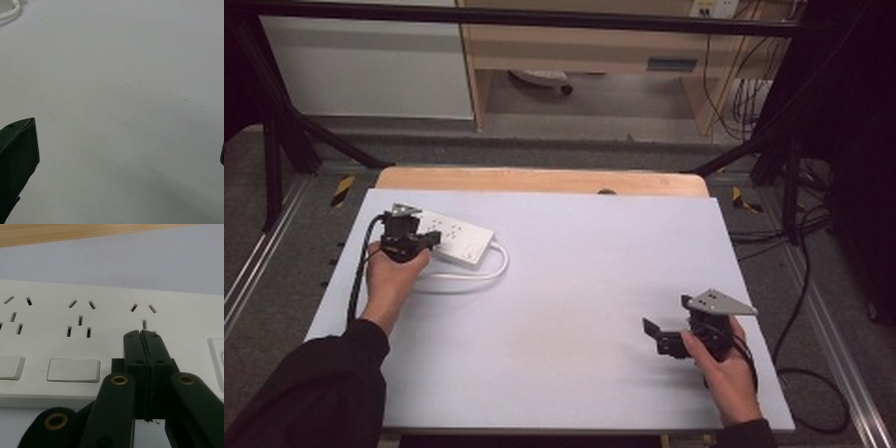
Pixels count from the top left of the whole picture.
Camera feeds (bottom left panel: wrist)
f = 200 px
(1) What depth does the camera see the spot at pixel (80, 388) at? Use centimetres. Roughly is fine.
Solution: Its depth is about 11 centimetres.
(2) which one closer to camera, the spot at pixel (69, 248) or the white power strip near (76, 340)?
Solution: The white power strip near (76, 340) is in front.
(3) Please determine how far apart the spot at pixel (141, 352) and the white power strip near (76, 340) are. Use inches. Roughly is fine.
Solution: Best guess: 2 inches.
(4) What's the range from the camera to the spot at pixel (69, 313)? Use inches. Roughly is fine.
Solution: 6 inches.
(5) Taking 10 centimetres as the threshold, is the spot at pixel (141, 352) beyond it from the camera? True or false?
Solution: False.
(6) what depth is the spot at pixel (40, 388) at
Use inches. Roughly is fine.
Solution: Maybe 4 inches.
